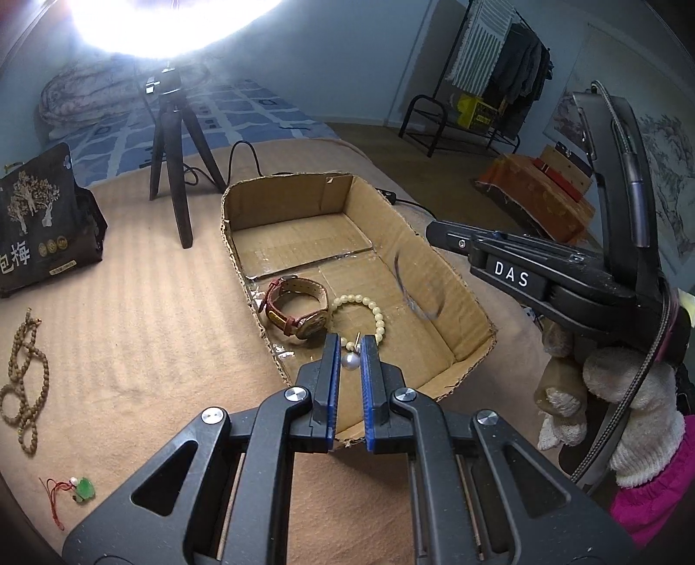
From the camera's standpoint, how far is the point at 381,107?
5.730 feet

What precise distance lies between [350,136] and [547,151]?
1.322 meters

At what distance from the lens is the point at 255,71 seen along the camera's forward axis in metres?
1.103

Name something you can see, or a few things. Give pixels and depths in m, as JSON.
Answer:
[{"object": "cardboard box", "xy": [416, 243], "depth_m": 0.269}, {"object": "tan blanket", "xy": [143, 313], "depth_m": 0.197}]

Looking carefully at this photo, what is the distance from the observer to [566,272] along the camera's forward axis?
74 mm

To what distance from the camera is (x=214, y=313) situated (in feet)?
0.726

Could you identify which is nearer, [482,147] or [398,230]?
[398,230]

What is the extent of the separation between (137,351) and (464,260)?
415 millimetres

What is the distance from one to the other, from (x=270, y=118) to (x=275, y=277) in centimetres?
59.4

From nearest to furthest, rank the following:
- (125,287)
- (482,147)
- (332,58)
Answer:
1. (125,287)
2. (332,58)
3. (482,147)

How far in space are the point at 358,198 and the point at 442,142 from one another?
2.054m

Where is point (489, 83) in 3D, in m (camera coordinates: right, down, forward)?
(1.143, -1.556, 1.535)

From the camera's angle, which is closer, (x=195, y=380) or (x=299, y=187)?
(x=195, y=380)

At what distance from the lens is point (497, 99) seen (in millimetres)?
1646

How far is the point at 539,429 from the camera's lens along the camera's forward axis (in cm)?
20.8

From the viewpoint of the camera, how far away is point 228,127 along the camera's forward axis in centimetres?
54.1

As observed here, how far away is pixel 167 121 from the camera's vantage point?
198mm

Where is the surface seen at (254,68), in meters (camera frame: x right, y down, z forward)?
(-0.520, -1.141, 1.088)
